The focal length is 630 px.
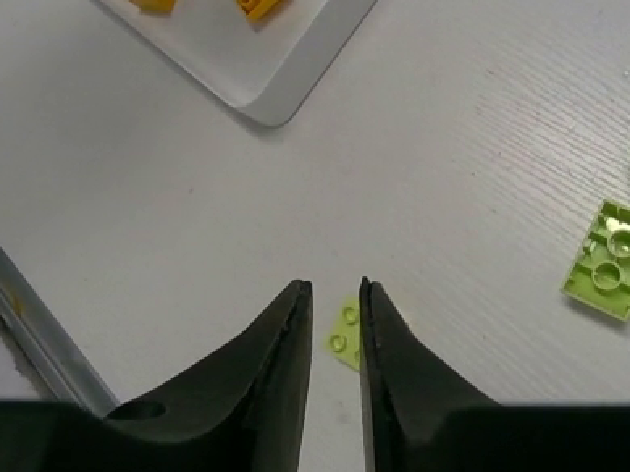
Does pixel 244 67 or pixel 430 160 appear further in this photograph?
pixel 244 67

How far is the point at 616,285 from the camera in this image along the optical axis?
271 mm

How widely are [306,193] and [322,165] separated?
0.062 feet

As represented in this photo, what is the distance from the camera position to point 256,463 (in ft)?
0.238

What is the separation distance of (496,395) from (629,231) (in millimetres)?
101

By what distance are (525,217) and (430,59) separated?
0.109m

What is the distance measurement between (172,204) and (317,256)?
0.116m

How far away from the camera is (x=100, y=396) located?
42.6 centimetres

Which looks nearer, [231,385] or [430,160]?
[231,385]

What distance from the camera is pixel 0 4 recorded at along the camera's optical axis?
55.5 centimetres

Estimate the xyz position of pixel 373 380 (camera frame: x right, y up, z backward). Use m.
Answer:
(0.009, -0.021, -0.093)

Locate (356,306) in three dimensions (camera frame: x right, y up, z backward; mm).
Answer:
(22, -37, -339)

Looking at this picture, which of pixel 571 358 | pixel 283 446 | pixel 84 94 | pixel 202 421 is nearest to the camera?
pixel 202 421

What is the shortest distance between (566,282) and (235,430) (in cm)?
24.5

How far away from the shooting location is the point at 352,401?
1.125 ft

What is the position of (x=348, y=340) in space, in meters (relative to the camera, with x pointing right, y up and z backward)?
(0.018, -0.054, -0.331)

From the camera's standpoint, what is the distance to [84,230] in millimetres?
460

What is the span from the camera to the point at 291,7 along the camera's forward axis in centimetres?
40.6

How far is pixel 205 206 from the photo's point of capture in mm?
413

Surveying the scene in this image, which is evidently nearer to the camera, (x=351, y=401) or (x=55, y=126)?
(x=351, y=401)

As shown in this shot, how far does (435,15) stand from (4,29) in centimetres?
38.2

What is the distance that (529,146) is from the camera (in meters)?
0.321

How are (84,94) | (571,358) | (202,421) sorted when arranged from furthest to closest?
(84,94)
(571,358)
(202,421)
